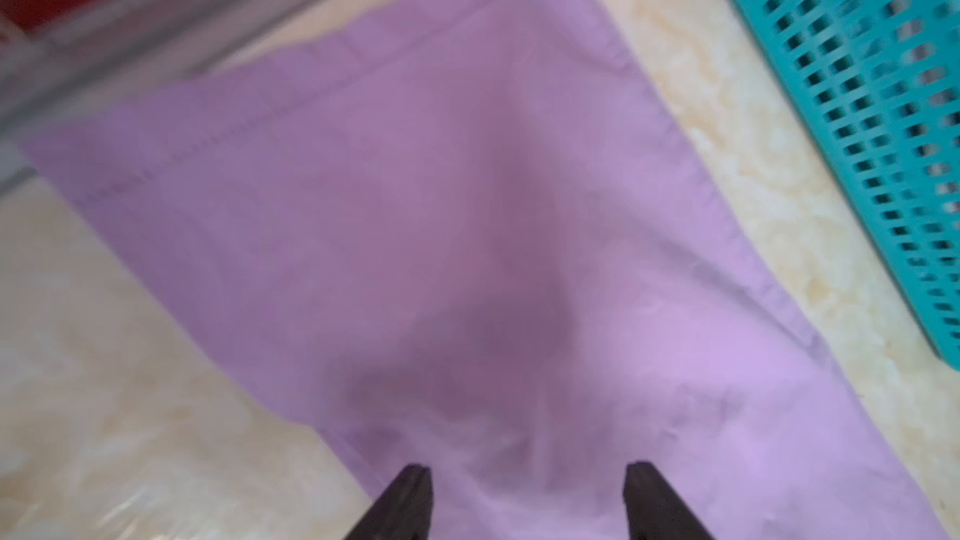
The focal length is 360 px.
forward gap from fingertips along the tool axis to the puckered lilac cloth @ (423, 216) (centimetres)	6.3
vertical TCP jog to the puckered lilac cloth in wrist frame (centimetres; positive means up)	4.8
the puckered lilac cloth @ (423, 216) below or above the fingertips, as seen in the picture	above
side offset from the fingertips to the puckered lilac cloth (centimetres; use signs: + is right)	-3.6
